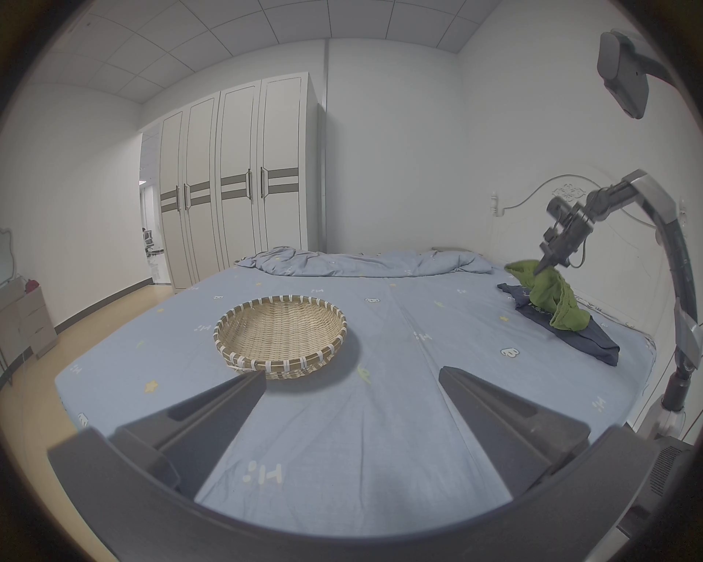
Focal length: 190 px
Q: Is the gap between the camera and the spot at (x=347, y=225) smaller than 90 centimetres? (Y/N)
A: N.
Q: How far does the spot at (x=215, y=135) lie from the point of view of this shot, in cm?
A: I'd estimate 110 centimetres.
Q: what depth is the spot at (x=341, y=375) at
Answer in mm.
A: Roughly 337 millimetres from the viewpoint.
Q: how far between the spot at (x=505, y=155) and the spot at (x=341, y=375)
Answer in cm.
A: It comes to 184 centimetres.
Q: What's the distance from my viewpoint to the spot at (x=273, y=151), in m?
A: That's 1.19 metres.
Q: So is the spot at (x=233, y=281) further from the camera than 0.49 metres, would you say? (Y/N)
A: Y.
